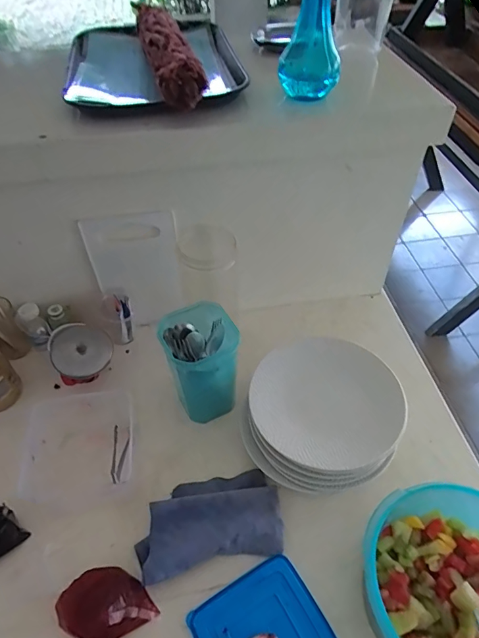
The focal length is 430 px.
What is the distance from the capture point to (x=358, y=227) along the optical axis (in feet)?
2.47

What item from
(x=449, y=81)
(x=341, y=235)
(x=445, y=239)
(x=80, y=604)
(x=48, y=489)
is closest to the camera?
(x=80, y=604)

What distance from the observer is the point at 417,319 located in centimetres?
206.0

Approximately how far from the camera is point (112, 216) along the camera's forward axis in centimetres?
64.3

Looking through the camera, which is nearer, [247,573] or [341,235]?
[247,573]

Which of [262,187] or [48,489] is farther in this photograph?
[262,187]

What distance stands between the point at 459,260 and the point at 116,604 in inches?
92.55

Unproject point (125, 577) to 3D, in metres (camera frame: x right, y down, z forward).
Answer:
(-0.135, 0.307, 0.505)

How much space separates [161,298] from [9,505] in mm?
385

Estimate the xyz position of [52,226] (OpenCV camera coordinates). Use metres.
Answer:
(-0.281, -0.139, 0.642)

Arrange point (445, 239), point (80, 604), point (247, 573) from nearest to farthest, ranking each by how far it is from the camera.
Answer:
point (80, 604) → point (247, 573) → point (445, 239)

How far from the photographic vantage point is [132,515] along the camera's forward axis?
584mm

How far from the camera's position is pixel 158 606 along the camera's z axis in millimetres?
510

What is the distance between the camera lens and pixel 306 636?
48.5cm

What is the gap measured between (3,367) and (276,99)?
59.1cm

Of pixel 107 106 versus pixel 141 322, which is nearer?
pixel 107 106

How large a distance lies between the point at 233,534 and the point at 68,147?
0.56 meters

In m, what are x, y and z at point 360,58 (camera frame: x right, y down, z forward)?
(0.198, -0.427, 0.698)

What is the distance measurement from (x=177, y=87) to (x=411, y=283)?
1916 mm

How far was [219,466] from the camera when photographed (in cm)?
62.5

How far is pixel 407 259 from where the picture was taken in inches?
88.56

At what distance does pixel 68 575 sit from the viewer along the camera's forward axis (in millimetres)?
532

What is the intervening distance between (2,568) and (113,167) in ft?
1.78
